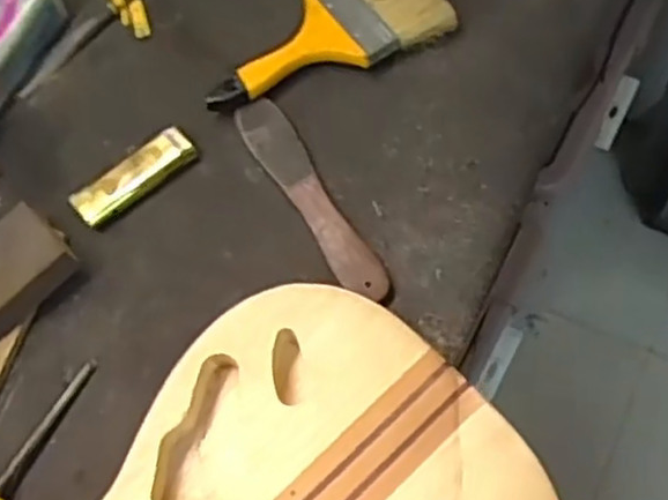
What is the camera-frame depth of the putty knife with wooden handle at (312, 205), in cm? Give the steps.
Edge pixels: (248, 105), (380, 303)
Physical size across the view ≈ 20.0 cm
Apparent size = √((380 − 248)² + (303 − 105)²) = 238 px
Focal length ≈ 810 px
Depth = focal length × physical size / apparent size = 810 × 20.0 / 238 = 68.1 cm
